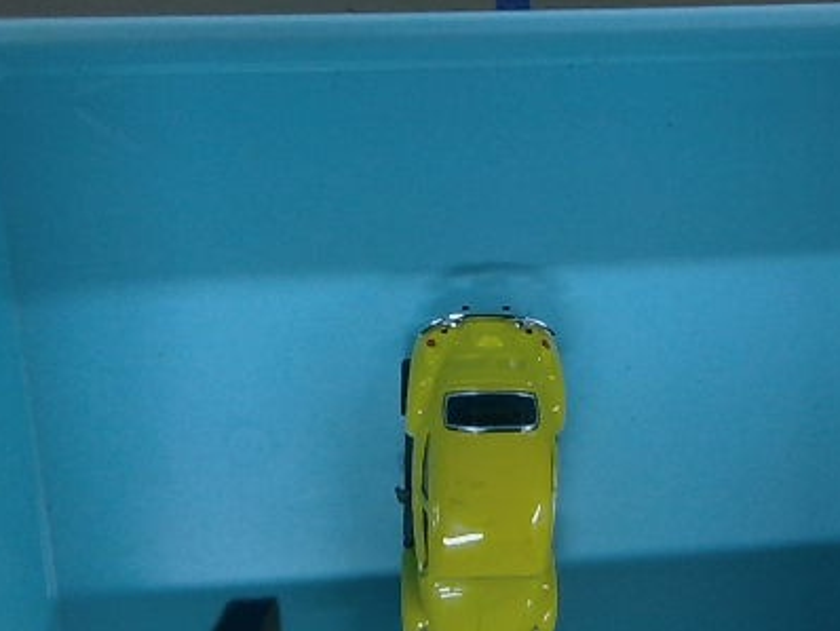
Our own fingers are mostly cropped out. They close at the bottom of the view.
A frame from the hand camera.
From the wrist cam's viewpoint, getting the tool on the yellow beetle car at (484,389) means going up.
In the pointing direction, the distance still to close between the jaws and the yellow beetle car is 107 mm.
Laterally, the yellow beetle car lies away from the gripper tips by 16 mm left.
